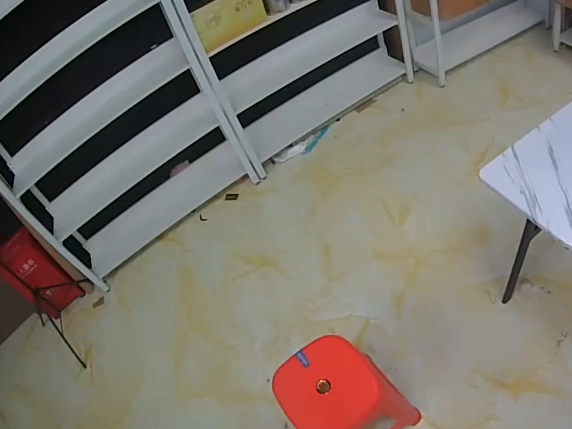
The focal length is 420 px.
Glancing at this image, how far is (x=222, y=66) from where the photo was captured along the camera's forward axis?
6.667 ft

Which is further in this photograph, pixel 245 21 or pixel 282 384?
pixel 245 21

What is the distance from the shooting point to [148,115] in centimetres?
211.6

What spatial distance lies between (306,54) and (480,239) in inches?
56.21

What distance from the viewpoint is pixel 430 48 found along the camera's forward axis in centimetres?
243.2

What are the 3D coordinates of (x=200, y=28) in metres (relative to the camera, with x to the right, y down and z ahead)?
(-0.454, -0.853, 1.824)

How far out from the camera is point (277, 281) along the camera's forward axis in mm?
2002

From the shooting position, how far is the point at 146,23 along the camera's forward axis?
1959 mm

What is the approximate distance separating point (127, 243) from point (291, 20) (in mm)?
1593

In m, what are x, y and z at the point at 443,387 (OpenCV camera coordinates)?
(0.575, 0.689, 1.450)

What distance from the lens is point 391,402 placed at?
1.397 m

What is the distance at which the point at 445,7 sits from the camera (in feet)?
7.139

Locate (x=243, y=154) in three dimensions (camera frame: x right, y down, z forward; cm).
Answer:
(-24.4, -33.1, 233.6)

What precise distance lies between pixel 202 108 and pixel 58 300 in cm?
146.2

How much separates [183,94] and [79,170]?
0.700m

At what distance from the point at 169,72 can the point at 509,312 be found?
193.9cm

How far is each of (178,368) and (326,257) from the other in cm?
93.3

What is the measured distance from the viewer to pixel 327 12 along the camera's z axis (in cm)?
219.5

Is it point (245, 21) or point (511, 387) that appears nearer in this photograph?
point (511, 387)

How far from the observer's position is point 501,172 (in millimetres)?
1086
